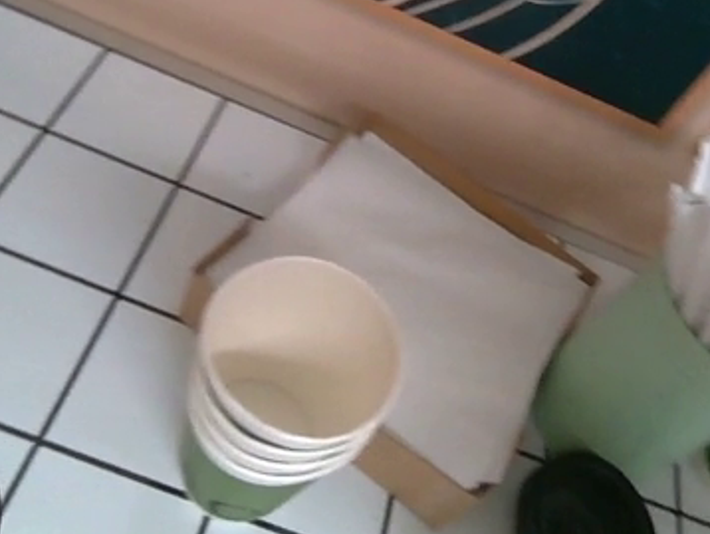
> Hey, is the black lid located at (582,527) within 40 in of your fingertips right now?
yes
> Quick one: fingertip distance to the mint green holder located at (635,390)? (in inches)
15.8 in
